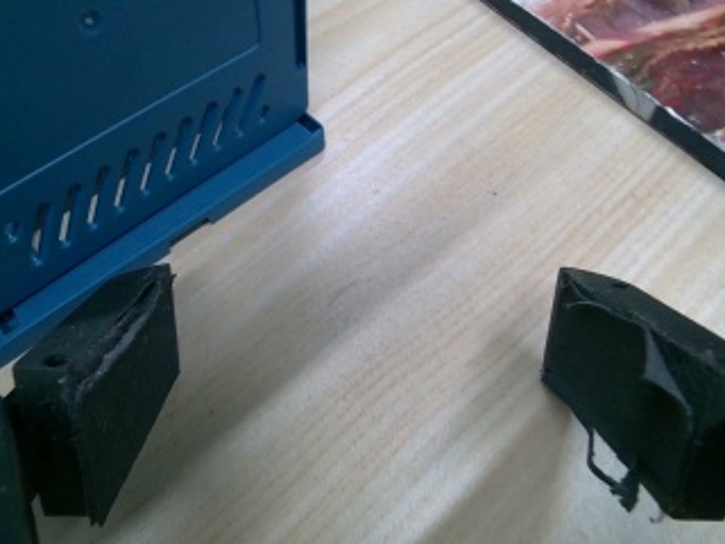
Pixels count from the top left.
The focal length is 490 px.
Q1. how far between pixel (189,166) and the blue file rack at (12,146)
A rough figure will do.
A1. 0.04 m.

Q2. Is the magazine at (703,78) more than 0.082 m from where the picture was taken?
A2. Yes.

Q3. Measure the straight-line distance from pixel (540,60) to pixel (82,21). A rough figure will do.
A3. 0.13 m.

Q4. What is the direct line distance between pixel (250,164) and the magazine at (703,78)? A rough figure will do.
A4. 0.13 m.

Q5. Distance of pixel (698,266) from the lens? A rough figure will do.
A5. 0.12 m.

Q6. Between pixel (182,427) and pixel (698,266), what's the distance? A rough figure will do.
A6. 0.12 m.

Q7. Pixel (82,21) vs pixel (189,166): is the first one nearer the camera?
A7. Yes.

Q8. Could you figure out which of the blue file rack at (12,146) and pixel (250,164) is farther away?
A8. Pixel (250,164).

